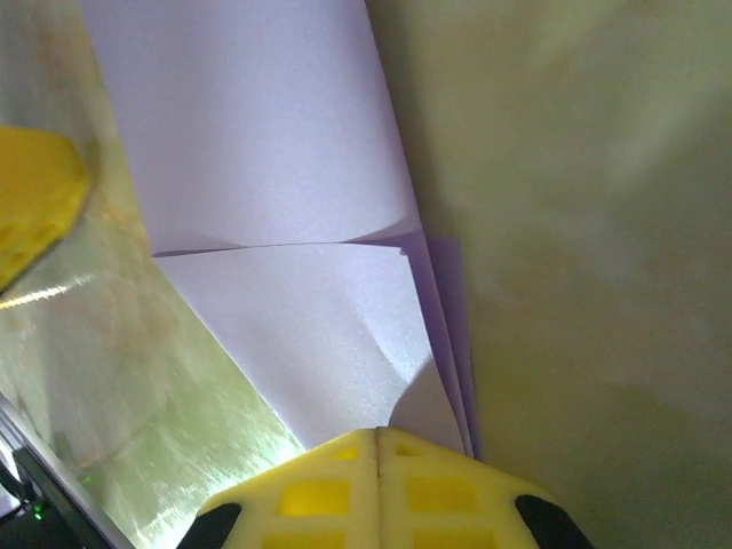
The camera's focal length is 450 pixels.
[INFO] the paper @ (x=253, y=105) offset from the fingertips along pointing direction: 24 mm
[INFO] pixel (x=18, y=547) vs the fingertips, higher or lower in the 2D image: lower
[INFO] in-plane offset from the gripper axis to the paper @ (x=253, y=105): 25 mm left, 66 mm up
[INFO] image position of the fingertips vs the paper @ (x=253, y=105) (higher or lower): lower
